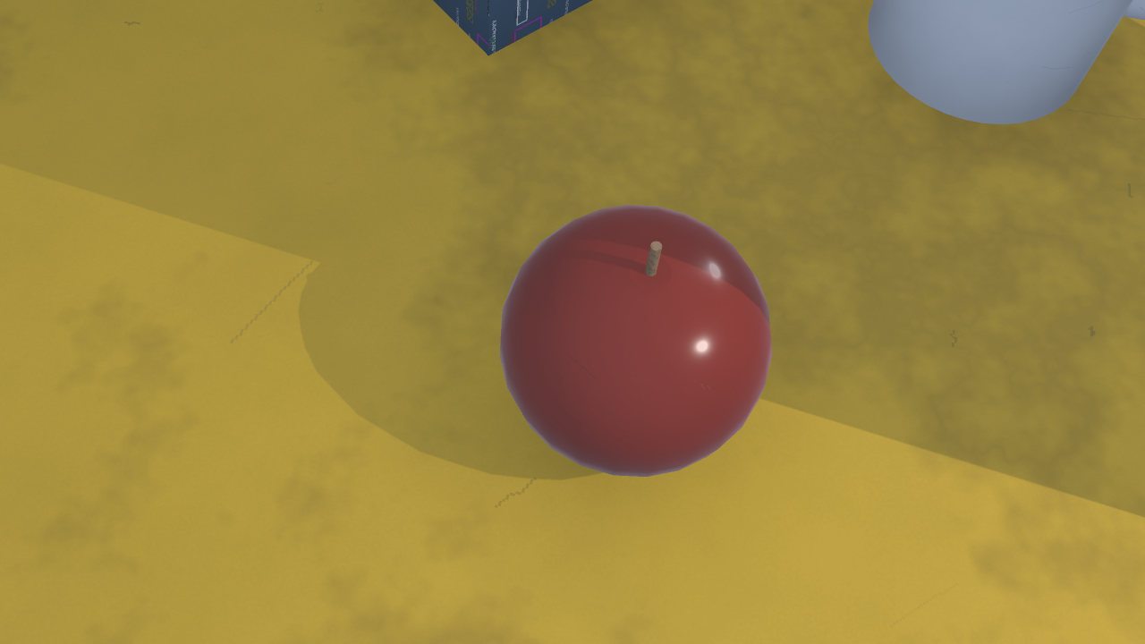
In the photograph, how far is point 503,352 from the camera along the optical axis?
0.937 feet

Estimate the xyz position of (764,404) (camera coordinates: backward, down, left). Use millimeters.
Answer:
(-322, 22, -52)

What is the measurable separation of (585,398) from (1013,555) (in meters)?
0.123

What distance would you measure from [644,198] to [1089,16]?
0.136 meters

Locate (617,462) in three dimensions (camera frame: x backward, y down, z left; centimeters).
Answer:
(-27.7, 3.3, -1.0)

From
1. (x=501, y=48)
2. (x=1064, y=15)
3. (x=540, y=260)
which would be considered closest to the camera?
(x=540, y=260)

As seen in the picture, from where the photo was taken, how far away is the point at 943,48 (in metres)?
0.363

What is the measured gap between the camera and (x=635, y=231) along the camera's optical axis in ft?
0.903

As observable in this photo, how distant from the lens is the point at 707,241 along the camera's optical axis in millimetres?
279

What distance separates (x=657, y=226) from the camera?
0.277 metres

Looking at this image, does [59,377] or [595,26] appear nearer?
[59,377]

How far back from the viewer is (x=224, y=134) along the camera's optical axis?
35.6cm

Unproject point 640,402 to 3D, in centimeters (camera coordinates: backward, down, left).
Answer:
(-26.4, 1.8, -1.5)

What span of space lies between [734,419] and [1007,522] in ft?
0.282

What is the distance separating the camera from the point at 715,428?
0.900ft

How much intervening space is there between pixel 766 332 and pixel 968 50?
0.135 metres

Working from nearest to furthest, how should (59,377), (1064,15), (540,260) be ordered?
(540,260)
(59,377)
(1064,15)

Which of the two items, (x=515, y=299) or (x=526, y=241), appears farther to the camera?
(x=526, y=241)

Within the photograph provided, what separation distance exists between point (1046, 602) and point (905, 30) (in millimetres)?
177

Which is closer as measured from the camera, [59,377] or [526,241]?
[59,377]

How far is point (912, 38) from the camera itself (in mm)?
370

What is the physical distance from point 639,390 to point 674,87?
0.147 meters

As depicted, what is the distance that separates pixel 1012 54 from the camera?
0.354m
